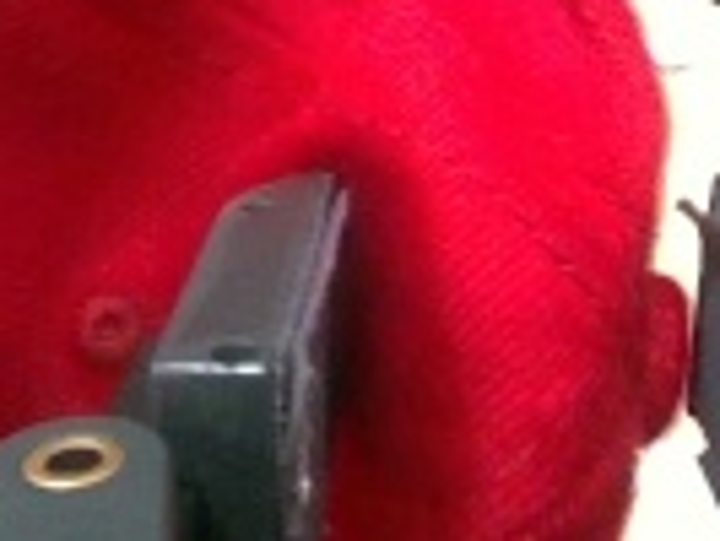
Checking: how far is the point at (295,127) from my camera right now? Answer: 101 millimetres
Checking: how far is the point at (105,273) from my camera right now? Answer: 104 millimetres
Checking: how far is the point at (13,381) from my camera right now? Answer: 102 millimetres
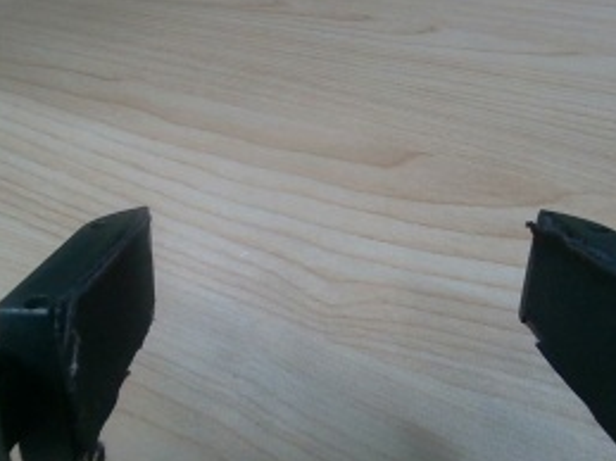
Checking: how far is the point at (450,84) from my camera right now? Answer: 221 millimetres
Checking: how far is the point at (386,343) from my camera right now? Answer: 138 millimetres
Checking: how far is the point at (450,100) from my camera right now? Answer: 213 millimetres
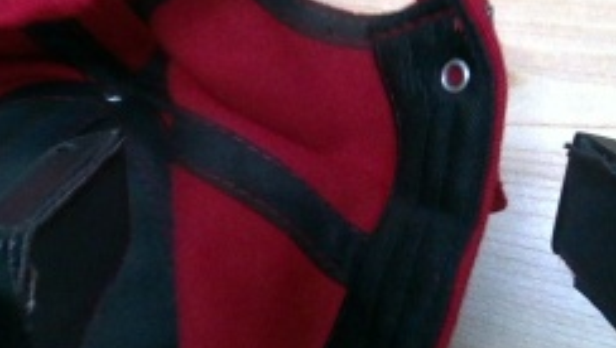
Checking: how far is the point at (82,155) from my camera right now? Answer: 85 millimetres
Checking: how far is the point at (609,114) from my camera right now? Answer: 164 millimetres
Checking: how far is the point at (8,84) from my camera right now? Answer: 171 millimetres
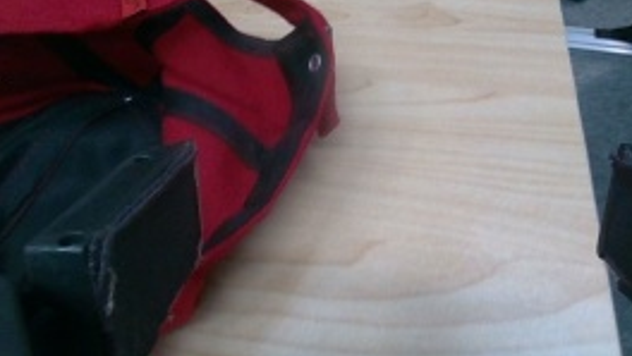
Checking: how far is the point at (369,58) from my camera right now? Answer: 286 millimetres
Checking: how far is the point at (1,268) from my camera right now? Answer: 217 millimetres
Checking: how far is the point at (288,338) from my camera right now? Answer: 193 millimetres
